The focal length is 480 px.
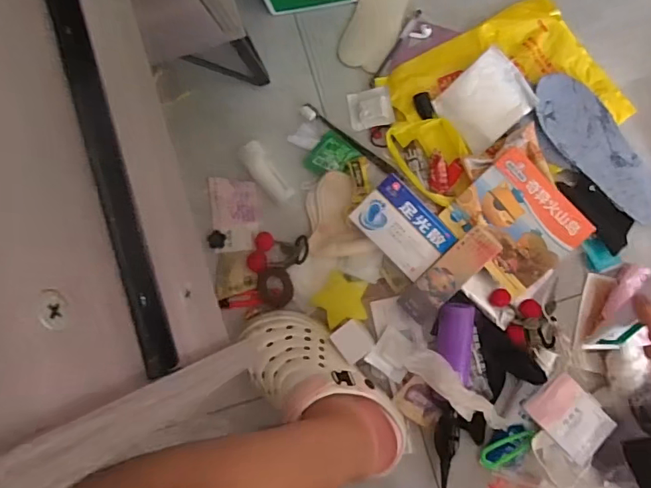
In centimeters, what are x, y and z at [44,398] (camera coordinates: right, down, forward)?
(-8.0, 4.5, 15.7)

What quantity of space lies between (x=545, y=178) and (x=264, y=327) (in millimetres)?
413

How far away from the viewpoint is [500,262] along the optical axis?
602 millimetres

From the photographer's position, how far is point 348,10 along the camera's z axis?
0.686m

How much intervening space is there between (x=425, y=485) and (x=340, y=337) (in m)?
0.232

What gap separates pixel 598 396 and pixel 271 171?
53.5 centimetres

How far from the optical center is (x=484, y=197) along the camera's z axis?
603 millimetres

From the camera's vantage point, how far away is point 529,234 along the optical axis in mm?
589

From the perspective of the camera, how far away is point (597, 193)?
23.59 inches

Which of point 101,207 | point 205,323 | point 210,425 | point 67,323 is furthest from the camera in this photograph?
point 210,425

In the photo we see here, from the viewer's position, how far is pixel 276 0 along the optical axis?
2.199ft

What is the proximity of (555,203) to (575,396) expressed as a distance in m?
0.247

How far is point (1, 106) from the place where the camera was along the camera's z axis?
0.177 m

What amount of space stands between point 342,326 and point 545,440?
29.4cm

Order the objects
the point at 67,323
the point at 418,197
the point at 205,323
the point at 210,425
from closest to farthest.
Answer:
the point at 67,323 → the point at 205,323 → the point at 418,197 → the point at 210,425

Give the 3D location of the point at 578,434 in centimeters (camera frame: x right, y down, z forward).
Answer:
(31.9, 23.9, 56.7)

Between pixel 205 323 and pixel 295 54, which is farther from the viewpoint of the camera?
pixel 295 54

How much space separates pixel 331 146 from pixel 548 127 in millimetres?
303

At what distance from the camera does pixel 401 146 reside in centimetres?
64.8

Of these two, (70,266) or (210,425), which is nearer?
(70,266)

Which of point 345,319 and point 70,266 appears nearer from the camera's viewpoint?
point 70,266

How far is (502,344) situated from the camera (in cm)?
60.9

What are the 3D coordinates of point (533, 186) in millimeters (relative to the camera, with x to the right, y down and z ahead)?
(272, -75, 585)
